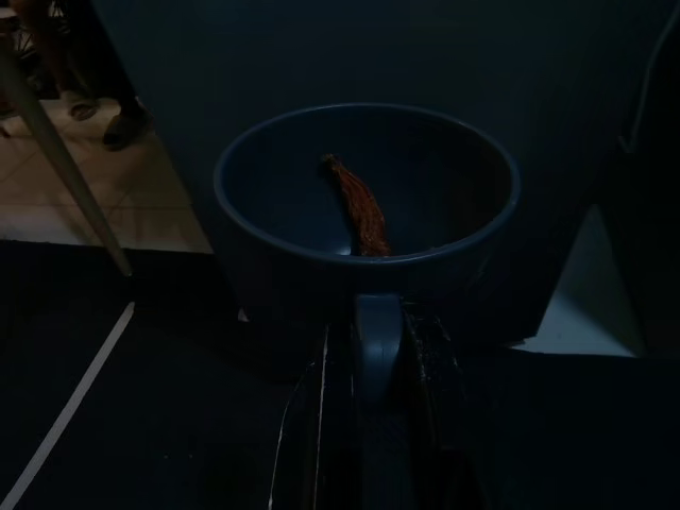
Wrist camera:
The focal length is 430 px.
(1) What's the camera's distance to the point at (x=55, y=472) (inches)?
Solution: Close to 32.6 inches.
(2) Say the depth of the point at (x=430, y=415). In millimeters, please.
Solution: That's 69 millimeters.
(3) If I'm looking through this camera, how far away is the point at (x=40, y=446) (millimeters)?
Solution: Roughly 861 millimeters.
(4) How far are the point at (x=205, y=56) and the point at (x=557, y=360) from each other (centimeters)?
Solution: roughly 84.4 centimeters
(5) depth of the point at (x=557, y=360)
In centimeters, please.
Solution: Maybe 87.7 centimeters.
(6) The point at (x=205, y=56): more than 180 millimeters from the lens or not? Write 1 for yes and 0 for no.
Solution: 1
